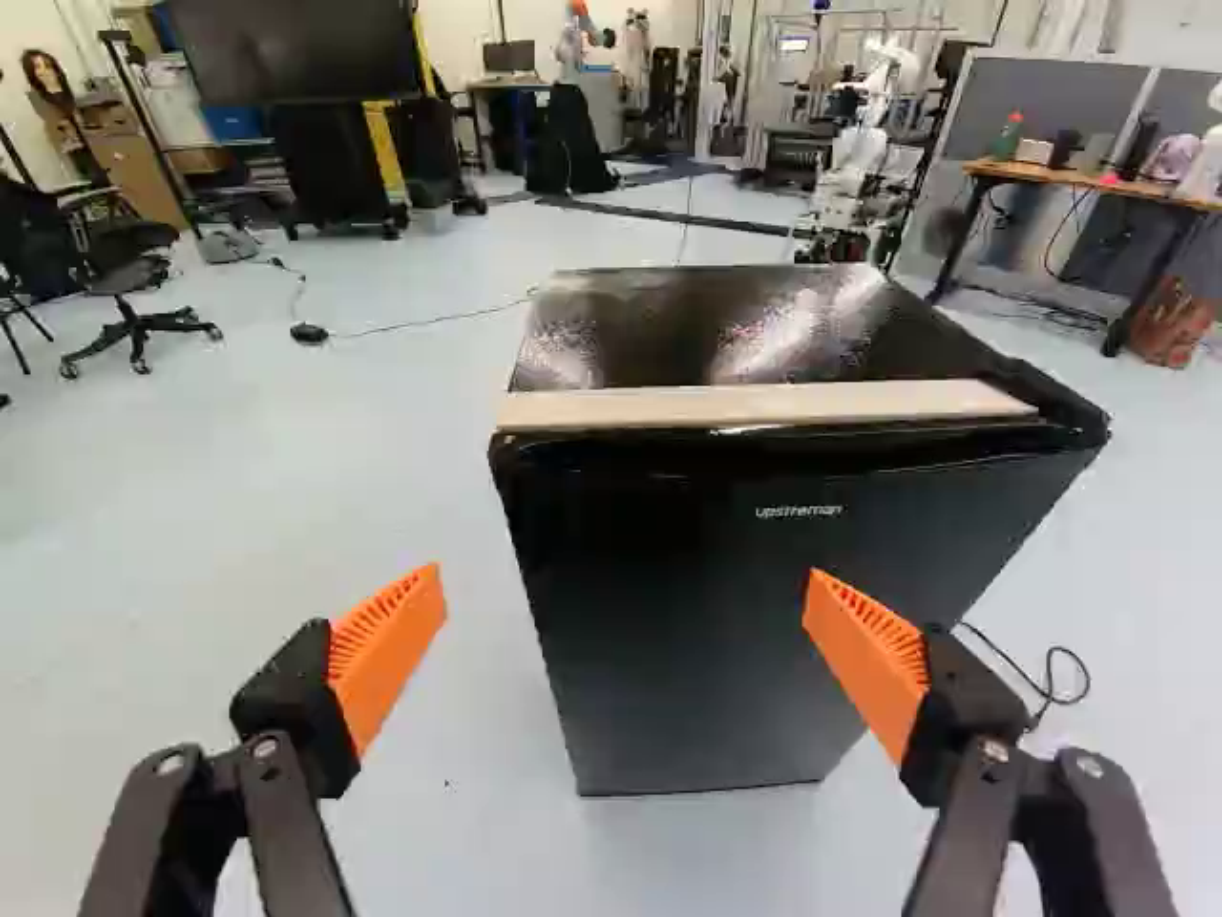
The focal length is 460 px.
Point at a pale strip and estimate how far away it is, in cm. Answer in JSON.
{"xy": [764, 404], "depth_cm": 37.6}
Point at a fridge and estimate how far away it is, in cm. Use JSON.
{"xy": [697, 593], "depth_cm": 43.8}
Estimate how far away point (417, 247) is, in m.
3.619
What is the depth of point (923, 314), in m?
0.524
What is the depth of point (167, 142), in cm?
358.1
